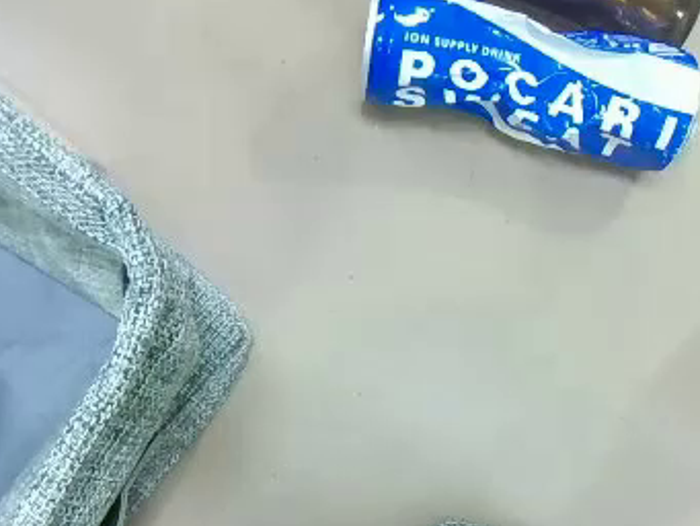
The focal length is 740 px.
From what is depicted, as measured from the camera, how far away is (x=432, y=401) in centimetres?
26.2

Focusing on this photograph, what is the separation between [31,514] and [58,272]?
12.3 centimetres

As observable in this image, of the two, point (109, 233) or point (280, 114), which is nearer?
point (109, 233)

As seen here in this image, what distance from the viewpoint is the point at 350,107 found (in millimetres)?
294

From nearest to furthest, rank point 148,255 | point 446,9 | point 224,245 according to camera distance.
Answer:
point 148,255 < point 446,9 < point 224,245

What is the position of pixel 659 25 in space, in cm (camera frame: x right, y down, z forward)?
(12.1, -9.9, 27.0)

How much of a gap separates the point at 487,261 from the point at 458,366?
4.2 cm

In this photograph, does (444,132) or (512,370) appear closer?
(512,370)

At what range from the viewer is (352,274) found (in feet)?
0.901

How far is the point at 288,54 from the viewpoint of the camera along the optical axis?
0.300 meters

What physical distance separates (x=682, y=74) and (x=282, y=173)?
0.156 metres

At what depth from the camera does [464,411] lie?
0.858 feet

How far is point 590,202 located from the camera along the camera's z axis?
287 mm

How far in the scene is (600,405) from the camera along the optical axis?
0.264m

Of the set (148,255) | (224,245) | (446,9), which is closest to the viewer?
(148,255)

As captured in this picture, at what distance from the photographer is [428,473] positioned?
255mm

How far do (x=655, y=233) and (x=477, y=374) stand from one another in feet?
0.319

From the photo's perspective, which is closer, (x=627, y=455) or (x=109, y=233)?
(x=109, y=233)

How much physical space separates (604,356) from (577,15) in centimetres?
13.7

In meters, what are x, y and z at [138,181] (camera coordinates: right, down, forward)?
(-0.083, -0.033, 0.282)

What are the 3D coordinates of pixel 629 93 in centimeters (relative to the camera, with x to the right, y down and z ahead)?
(10.0, -6.4, 25.3)

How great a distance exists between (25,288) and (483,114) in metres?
0.182

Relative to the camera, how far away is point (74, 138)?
0.286 metres
